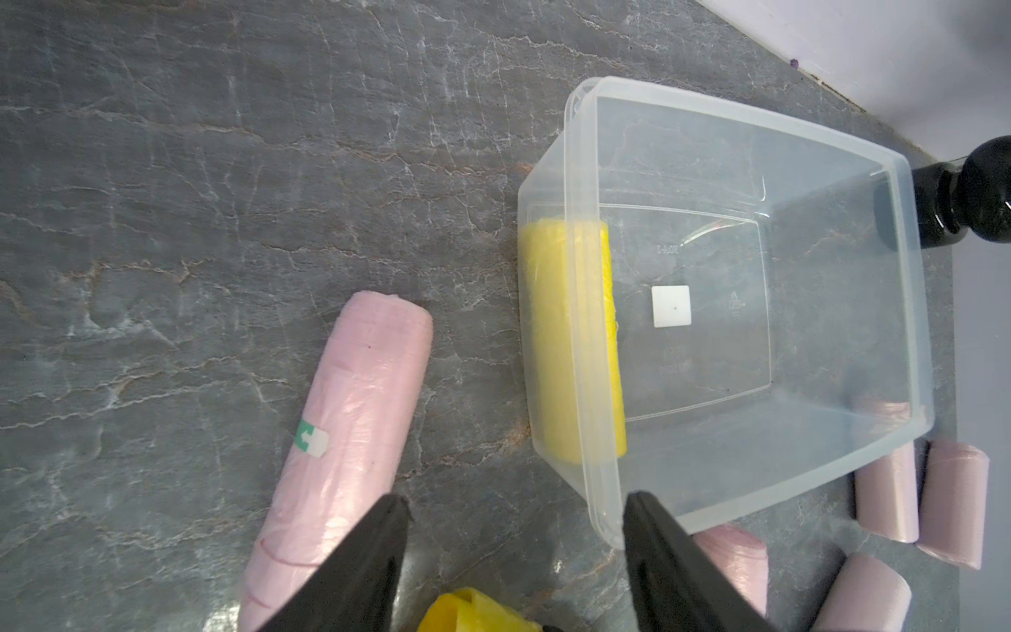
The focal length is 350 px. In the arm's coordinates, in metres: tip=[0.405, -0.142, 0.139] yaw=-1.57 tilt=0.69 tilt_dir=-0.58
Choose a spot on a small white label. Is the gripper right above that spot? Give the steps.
Small white label: at (672, 299)
Spot straight below the gripper: (419, 423)
Error right in the picture ~ 0.199 m
Error up in the picture ~ 0.078 m
Picture right, in the arm's axes = (cos(yaw), sin(yaw)) = (cos(-1.57), sin(-1.57)) = (0.001, -1.000)
Picture up, in the arm's axes = (-sin(yaw), cos(yaw)) = (1.000, 0.001)
Move = error right * picture right + error up * picture up = 0.199 * (0.001, -1.000) + 0.078 * (1.000, 0.001) = (0.078, -0.199) m
Goal = tip + move = (0.405, -0.142) + (0.078, -0.199) = (0.483, -0.341) m
Length of the move = sqrt(0.078**2 + (-0.199)**2) = 0.214 m
Lined up (within 0.02 m)? 0.214 >= 0.02, so no
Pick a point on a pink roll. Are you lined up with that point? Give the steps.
Pink roll: at (345, 453)
Spot straight below the gripper: (419, 423)
Error right in the picture ~ -0.040 m
Error up in the picture ~ 0.000 m
Picture right, in the arm's axes = (cos(yaw), sin(yaw)) = (cos(-1.57), sin(-1.57)) = (0.001, -1.000)
Picture up, in the arm's axes = (-sin(yaw), cos(yaw)) = (1.000, 0.001)
Move = error right * picture right + error up * picture up = -0.040 * (0.001, -1.000) + 0.000 * (1.000, 0.001) = (0.000, 0.040) m
Goal = tip + move = (0.405, -0.142) + (0.000, 0.040) = (0.405, -0.102) m
Length of the move = sqrt(0.000**2 + 0.040**2) = 0.040 m
Lined up (within 0.02 m)? 0.040 >= 0.02, so no
